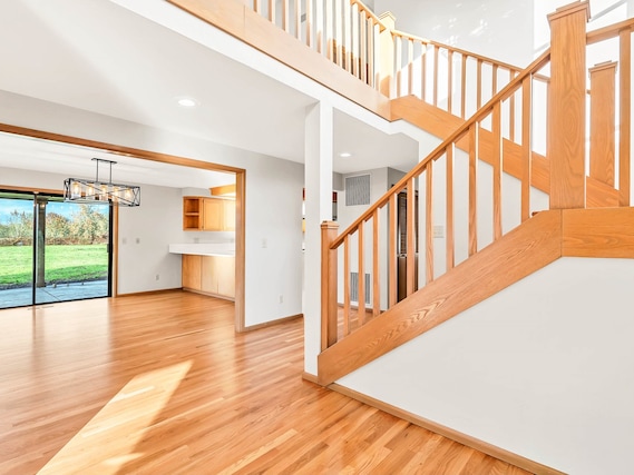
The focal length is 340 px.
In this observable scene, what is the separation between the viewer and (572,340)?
1.64 metres

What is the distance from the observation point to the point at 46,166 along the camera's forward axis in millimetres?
4982

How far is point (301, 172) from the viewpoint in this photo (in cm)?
486

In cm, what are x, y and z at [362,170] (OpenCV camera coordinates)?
(70, -104, 527)

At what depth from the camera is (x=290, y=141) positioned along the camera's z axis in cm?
371

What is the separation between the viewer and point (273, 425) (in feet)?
6.91

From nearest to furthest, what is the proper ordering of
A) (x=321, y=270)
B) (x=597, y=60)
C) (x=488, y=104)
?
1. (x=488, y=104)
2. (x=321, y=270)
3. (x=597, y=60)

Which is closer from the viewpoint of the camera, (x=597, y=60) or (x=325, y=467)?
(x=325, y=467)

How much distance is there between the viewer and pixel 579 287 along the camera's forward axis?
5.24 ft

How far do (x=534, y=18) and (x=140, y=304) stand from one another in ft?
22.3

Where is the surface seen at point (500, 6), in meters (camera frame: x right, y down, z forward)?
(2.19, -2.78, 4.14)

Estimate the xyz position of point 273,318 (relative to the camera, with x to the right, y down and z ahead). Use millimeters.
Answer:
(-584, 1078, 4452)

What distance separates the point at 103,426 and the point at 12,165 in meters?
4.94

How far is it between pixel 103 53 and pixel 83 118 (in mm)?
1158

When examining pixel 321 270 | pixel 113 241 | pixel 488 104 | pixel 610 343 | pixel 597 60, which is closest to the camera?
pixel 610 343

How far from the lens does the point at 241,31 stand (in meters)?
1.98

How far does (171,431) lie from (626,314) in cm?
243

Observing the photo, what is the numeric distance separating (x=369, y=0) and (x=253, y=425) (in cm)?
628

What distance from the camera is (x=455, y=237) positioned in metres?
3.08

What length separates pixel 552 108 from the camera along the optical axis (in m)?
1.68

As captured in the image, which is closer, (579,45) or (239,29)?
(579,45)

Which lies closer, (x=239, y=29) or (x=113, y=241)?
(x=239, y=29)

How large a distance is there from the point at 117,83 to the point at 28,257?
493 centimetres
